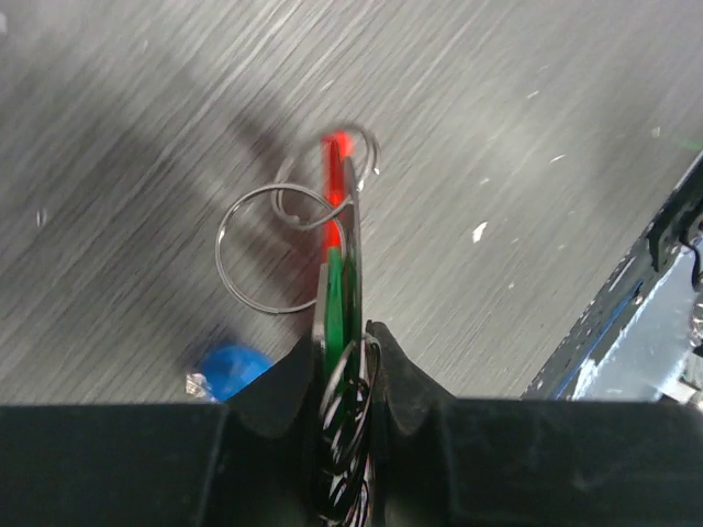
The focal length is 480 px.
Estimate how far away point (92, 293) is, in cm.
12.9
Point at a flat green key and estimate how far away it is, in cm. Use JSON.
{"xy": [335, 302], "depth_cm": 13.5}
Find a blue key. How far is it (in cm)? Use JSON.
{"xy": [229, 368], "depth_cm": 16.5}
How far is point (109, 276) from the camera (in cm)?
13.0
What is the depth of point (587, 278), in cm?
35.5
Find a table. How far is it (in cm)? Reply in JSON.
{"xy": [548, 132], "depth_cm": 23.8}
